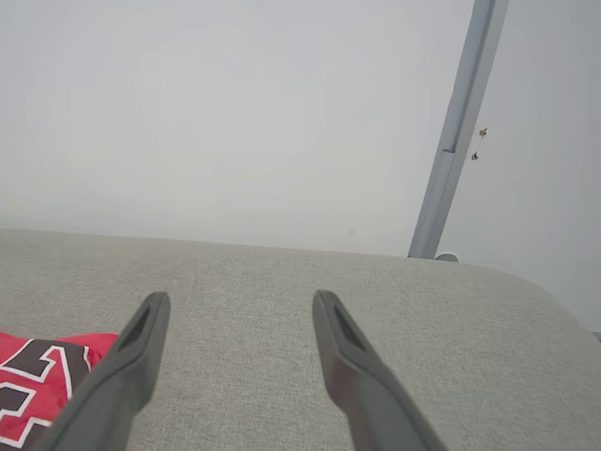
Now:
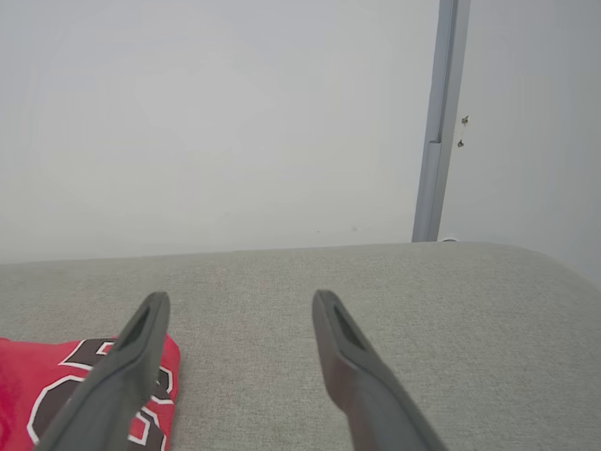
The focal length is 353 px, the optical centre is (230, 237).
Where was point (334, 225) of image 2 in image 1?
[330, 226]
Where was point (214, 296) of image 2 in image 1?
[188, 295]
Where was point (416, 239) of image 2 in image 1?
[412, 254]
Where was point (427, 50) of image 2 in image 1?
[454, 52]
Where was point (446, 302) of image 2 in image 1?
[429, 334]
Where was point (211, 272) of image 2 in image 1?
[191, 267]
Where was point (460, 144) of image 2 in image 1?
[474, 156]
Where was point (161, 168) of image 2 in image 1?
[156, 145]
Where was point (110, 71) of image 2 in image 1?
[111, 35]
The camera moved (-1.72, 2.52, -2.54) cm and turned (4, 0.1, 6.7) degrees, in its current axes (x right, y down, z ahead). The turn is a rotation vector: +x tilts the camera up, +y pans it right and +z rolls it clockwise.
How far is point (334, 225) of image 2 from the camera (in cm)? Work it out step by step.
Match in image 1: (330, 226)
Lens distortion: small
Corrected for the turn = (330, 226) rotated by (-4, -0.1, -6.7) degrees = (329, 239)
Shift in y = 239 - 225 = 14 px
Pixels from centre = 239 - 237 = 2 px
Depth = (focal length · move down - pixels from centre · move ahead) / shift = (353 · 2.52 - 2 · (-2.54)) / 14 = (889.56 - (-5.08)) / 14 = 894.64 / 14 = 63.9 cm
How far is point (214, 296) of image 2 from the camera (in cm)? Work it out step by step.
Match in image 1: (188, 295)
Lens distortion: small
Corrected for the turn = (188, 295) rotated by (-4, -0.1, -6.7) degrees = (195, 325)
Shift in y = 325 - 296 = 29 px
Pixels from centre = 325 - 237 = 88 px
Depth = (focal length · move down - pixels from centre · move ahead) / shift = (353 · 2.52 - 88 · (-2.54)) / 29 = (889.56 - (-223.52)) / 29 = 1113.08 / 29 = 38.4 cm
